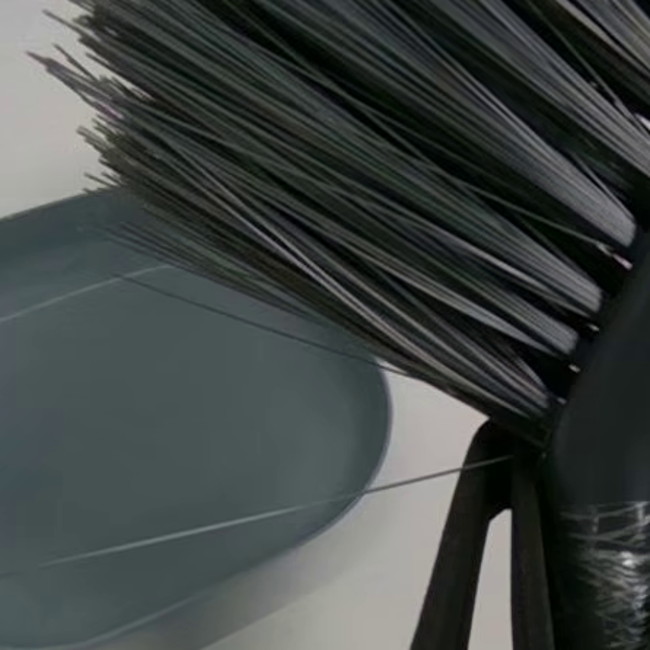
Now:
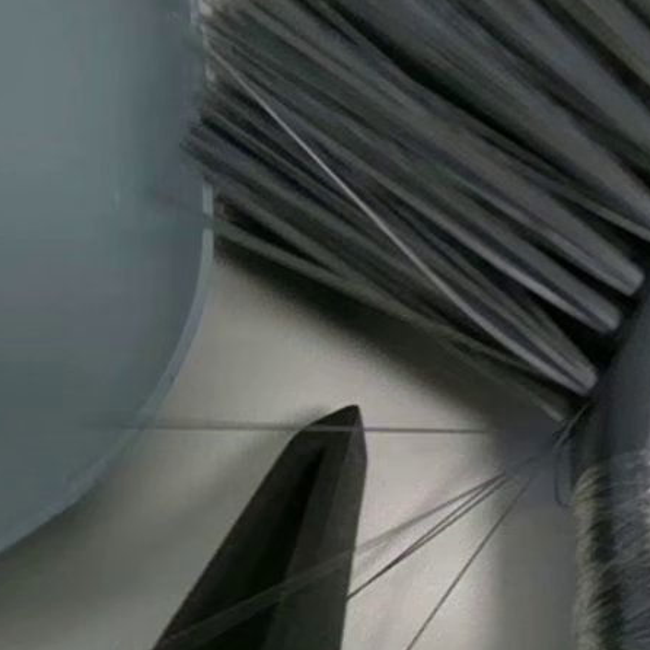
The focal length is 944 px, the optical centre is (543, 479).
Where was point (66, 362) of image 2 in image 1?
[317, 439]
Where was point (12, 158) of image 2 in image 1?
[248, 364]
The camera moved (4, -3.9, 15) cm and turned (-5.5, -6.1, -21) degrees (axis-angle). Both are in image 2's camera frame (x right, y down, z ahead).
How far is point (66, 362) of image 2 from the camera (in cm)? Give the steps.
Same point in image 1: (317, 439)
Lens distortion: small
Corrected for the turn = (317, 439) rotated by (5.5, 6.1, 21) degrees = (462, 291)
Disparity in x = 462 - 66 = 396 px
Pixels from centre = 462 - 543 = -81 px
Depth = (focal length * move right - pixels from centre * move ahead) / disparity = (944 * 4 - (-81) * 15) / 396 = (3776 - (-1215)) / 396 = 4991 / 396 = 12.6 cm
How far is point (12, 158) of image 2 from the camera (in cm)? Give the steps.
Same point in image 1: (248, 364)
Lens distortion: small
Corrected for the turn = (248, 364) rotated by (5.5, 6.1, 21) degrees = (424, 196)
Disparity in x = 424 - 12 = 412 px
Pixels from centre = 424 - 543 = -119 px
Depth = (focal length * move right - pixels from centre * move ahead) / disparity = (944 * 4 - (-119) * 15) / 412 = (3776 - (-1785)) / 412 = 5561 / 412 = 13.5 cm
